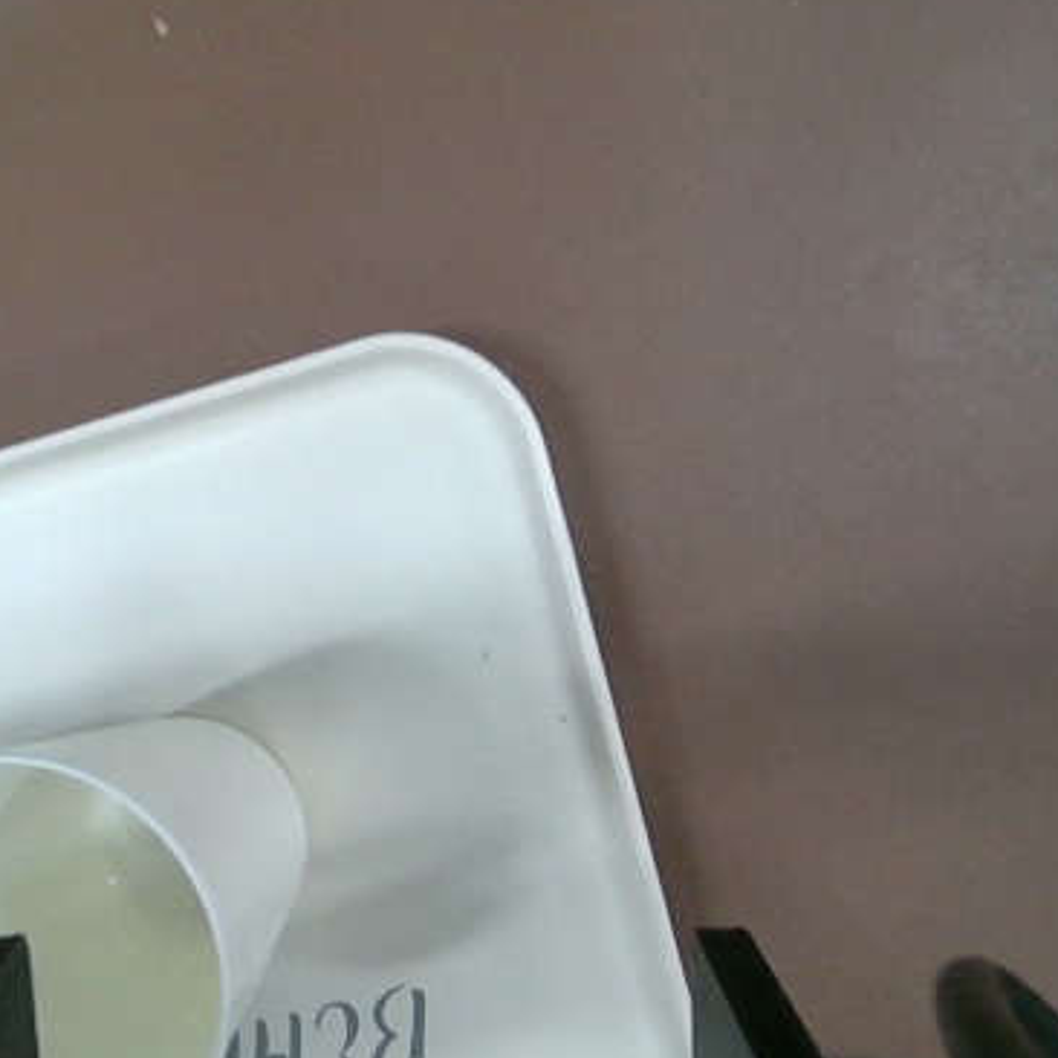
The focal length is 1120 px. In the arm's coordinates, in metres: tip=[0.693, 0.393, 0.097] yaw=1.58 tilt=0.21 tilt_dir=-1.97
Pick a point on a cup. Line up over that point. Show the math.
Cup: at (200, 886)
Where the gripper would land: (466, 786)
Offset right in the picture ≈ -0.034 m
Offset up in the picture ≈ 0.000 m
Picture right, in the arm's axes = (cos(yaw), sin(yaw)) = (cos(1.58), sin(1.58)) = (-0.009, 1.000)
Picture up, in the arm's axes = (-sin(yaw), cos(yaw)) = (-1.000, -0.009)
Move = offset right × picture right + offset up × picture up = -0.034 × (-0.009, 1.000) + 0.000 × (-1.000, -0.009) = (0.000, -0.034) m
Target = tip + move = (0.693, 0.393) + (0.000, -0.034) = (0.693, 0.359) m
Length of the move = √(0.000² + (-0.034)²) = 0.034 m
Lined up to begin with (within 0.02 m)? 0.034 ≥ 0.02, so no
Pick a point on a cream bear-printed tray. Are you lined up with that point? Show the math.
Cream bear-printed tray: at (307, 553)
Where the gripper would land: (466, 786)
Offset right in the picture ≈ -0.037 m
Offset up in the picture ≈ 0.054 m
Picture right, in the arm's axes = (cos(yaw), sin(yaw)) = (cos(1.58), sin(1.58)) = (-0.009, 1.000)
Picture up, in the arm's axes = (-sin(yaw), cos(yaw)) = (-1.000, -0.009)
Move = offset right × picture right + offset up × picture up = -0.037 × (-0.009, 1.000) + 0.054 × (-1.000, -0.009) = (-0.054, -0.037) m
Target = tip + move = (0.693, 0.393) + (-0.054, -0.037) = (0.639, 0.356) m
Length of the move = √((-0.054)² + (-0.037)²) = 0.065 m
Lined up (within 0.02 m)? 0.065 ≥ 0.02, so no
